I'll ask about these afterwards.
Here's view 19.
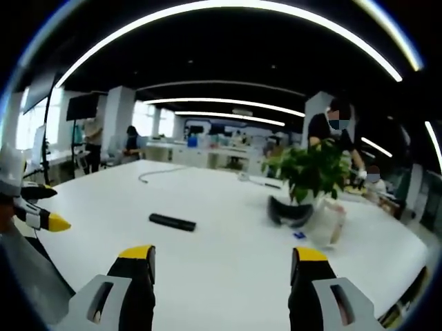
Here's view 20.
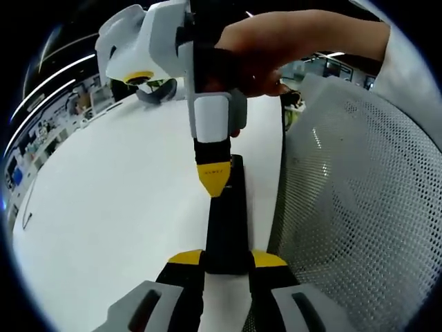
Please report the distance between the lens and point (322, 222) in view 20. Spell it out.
twelve centimetres
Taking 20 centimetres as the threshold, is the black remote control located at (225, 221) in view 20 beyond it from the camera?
no
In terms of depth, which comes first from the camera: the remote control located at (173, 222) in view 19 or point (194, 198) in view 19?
the remote control located at (173, 222) in view 19
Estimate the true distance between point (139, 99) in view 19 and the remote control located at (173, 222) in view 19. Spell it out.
five hundred twenty-five centimetres
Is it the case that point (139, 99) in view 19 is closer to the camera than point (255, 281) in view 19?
no
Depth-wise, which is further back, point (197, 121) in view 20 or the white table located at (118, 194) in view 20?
the white table located at (118, 194) in view 20
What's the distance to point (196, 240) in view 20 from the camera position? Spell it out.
fourteen centimetres
